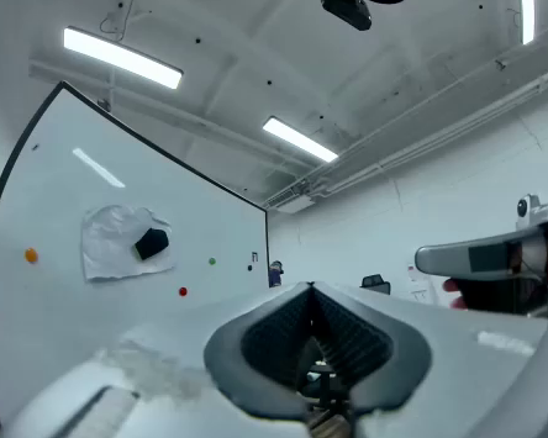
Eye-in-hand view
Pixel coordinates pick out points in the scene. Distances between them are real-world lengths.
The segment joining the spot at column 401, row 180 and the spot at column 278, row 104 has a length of 260 centimetres.
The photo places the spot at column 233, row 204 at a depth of 102 centimetres.
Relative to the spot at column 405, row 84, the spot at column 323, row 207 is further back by 224 centimetres.
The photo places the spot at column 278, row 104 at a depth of 257 centimetres.
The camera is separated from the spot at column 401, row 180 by 288 centimetres.
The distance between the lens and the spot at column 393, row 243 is 291 centimetres.
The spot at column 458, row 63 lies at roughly 141 centimetres from the camera.
